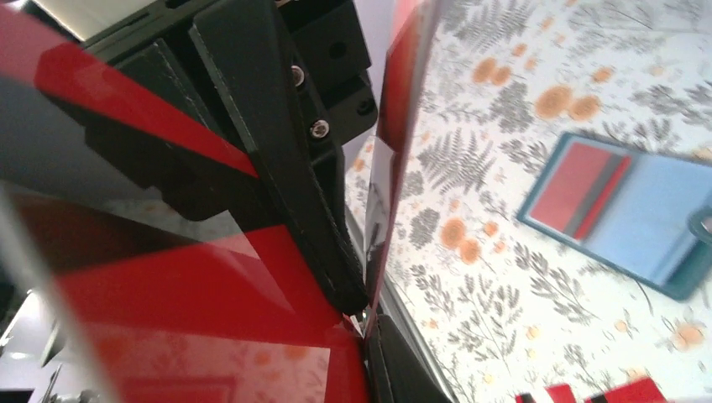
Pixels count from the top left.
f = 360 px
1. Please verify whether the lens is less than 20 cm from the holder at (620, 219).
no
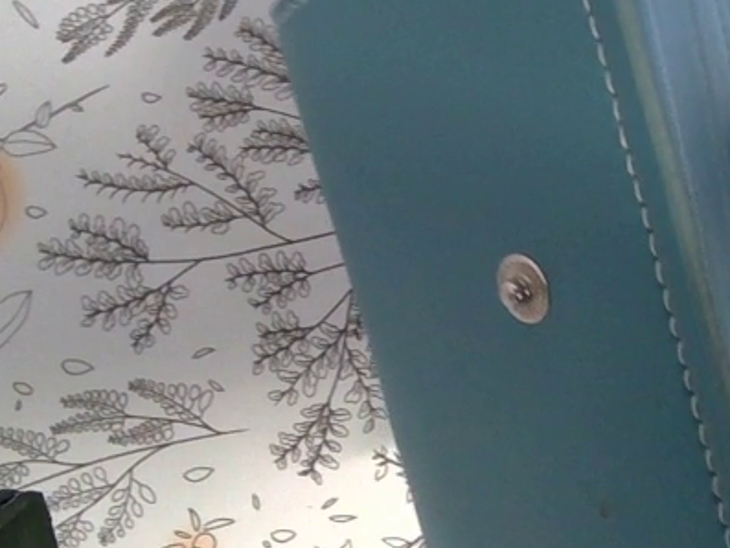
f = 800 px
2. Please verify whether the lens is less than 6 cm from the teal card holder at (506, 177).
no
